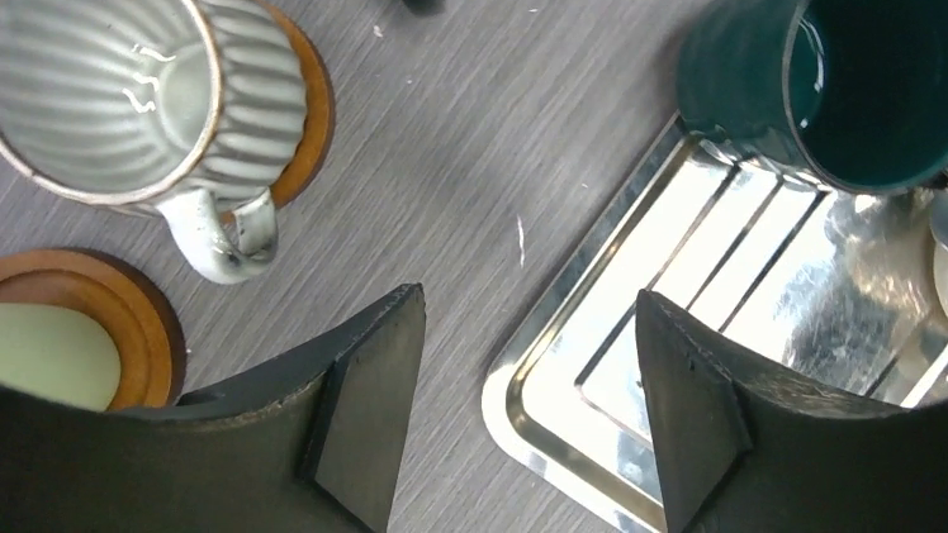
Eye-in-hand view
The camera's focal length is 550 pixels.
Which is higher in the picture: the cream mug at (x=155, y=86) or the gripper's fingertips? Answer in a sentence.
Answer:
The cream mug at (x=155, y=86) is higher in the picture.
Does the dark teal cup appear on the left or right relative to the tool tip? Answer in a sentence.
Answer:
It's right for the dark teal cup.
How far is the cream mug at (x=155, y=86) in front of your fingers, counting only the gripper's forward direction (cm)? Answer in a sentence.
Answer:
The cream mug at (x=155, y=86) is 12.5 centimeters ahead.
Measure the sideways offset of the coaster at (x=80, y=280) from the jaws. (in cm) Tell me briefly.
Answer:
21.5 centimeters left to line up with the coaster at (x=80, y=280).
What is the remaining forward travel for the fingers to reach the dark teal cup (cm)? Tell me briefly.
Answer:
Something like 13.9 centimeters.
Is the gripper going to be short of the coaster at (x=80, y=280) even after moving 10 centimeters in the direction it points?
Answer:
No.
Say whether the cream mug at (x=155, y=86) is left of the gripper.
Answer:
Yes.
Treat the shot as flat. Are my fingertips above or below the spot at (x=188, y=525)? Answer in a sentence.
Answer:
The fingertips appear above the spot at (x=188, y=525) in the shot.
